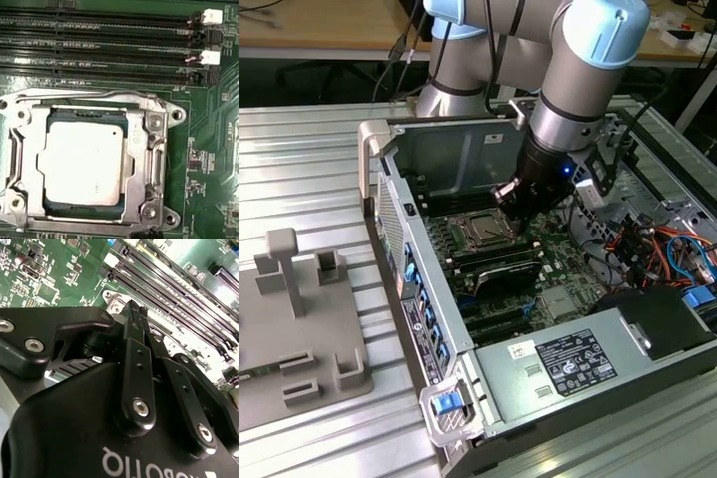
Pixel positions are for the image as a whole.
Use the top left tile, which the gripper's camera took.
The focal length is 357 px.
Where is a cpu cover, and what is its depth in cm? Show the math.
Position in the image: (147, 154)
Endpoints: (8, 159), (165, 165)
Span in the image = sqrt((165 - 8)**2 + (165 - 159)**2) = 157 px
Physical span ~ 8.2 cm
Distance from the camera = focal length * physical span / span in the image = 357 * 8.2 / 157 = 18.6 cm
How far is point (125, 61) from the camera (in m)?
0.190
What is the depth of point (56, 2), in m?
0.193
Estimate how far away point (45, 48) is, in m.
0.190
